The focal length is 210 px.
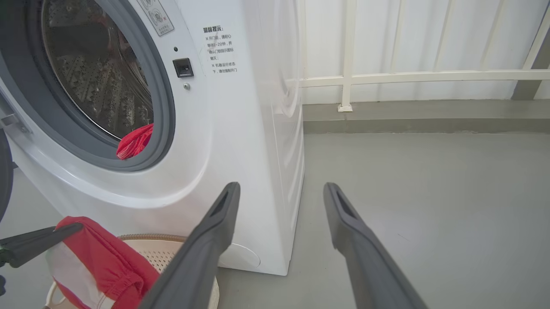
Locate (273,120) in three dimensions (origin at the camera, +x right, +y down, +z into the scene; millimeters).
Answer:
(0, -74, 316)

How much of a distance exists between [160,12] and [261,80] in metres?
0.14

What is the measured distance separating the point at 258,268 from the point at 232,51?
43.9 cm

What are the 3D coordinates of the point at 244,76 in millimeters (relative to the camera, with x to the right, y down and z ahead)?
(-33, -107, 240)

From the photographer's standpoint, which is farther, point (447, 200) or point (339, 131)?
point (339, 131)

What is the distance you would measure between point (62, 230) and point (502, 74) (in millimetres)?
1567

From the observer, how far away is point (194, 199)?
38.3cm

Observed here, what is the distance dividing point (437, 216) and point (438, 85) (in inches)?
34.02

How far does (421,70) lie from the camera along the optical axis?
1.02 m

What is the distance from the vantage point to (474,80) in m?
0.94

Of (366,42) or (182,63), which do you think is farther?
(366,42)

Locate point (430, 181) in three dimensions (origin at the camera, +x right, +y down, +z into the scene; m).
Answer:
(0.544, 0.040, 0.716)

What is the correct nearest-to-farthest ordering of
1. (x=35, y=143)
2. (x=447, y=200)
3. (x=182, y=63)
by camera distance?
1. (x=182, y=63)
2. (x=35, y=143)
3. (x=447, y=200)

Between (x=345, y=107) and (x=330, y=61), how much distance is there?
24.7 centimetres

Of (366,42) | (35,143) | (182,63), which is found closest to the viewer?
(182,63)

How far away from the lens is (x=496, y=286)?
0.42 metres

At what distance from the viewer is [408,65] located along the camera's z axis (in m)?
1.02

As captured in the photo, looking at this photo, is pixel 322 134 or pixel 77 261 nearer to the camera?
pixel 77 261

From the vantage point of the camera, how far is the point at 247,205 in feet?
1.19

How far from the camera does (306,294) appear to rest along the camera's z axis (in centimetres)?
46.8

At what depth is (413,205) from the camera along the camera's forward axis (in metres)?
0.64

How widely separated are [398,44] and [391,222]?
2.873 feet

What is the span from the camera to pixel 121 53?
25.50 inches
